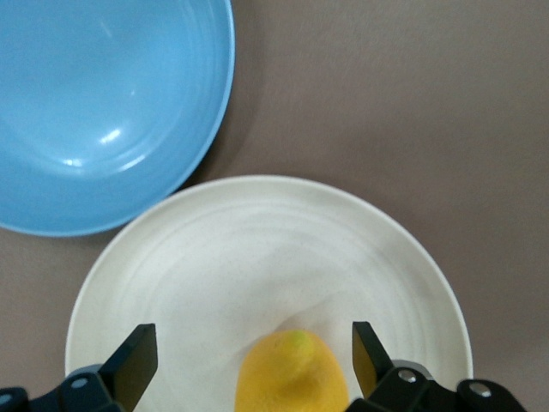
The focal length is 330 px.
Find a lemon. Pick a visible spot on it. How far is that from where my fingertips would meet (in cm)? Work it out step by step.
Where the fingertips would meet: at (254, 328), depth: about 16.4 cm
Lemon: at (290, 372), depth: about 16.7 cm
Ahead = object depth - fingertip depth = 16.7 - 16.4 = 0.3 cm
Right of the fingertips: about 1.8 cm
Down from the fingertips: about 2.4 cm
Straight-line distance = sqrt(ahead^2 + right^2 + down^2) = sqrt(0.3^2 + 1.8^2 + 2.4^2) = 3.0 cm
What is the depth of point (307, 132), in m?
0.20
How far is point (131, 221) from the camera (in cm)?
18.3
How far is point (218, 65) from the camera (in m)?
0.18
